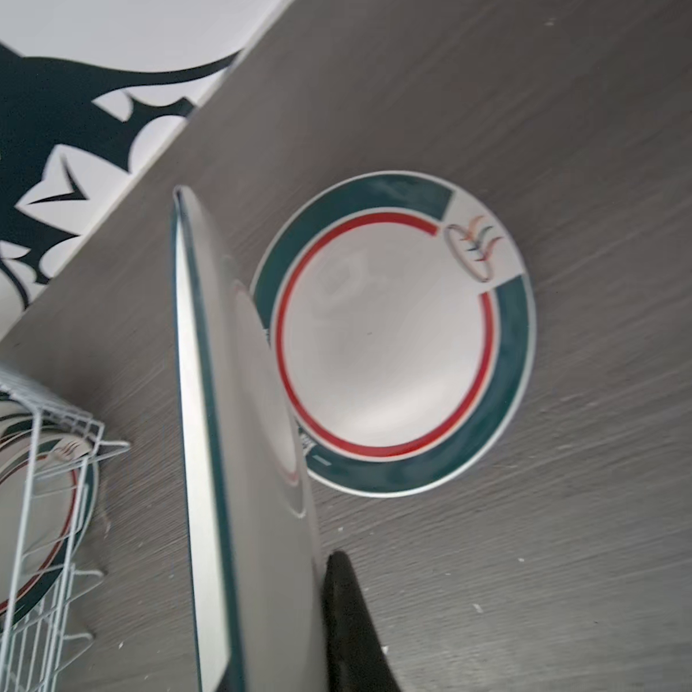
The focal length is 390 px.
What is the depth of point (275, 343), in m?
0.314
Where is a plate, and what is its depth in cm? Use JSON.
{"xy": [394, 299], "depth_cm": 27.1}
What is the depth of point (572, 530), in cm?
23.0
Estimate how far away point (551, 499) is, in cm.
23.6
